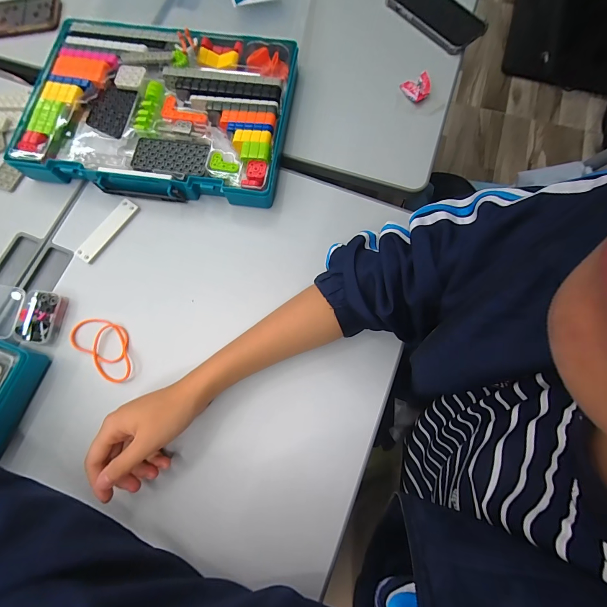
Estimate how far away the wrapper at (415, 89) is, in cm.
45.9
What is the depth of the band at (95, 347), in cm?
37.8
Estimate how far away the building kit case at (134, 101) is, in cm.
44.0
